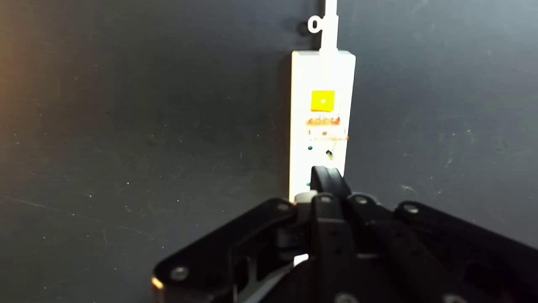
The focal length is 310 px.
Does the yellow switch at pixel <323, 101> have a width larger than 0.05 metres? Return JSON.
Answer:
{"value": false}
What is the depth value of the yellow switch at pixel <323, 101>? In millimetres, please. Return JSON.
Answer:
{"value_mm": 287}
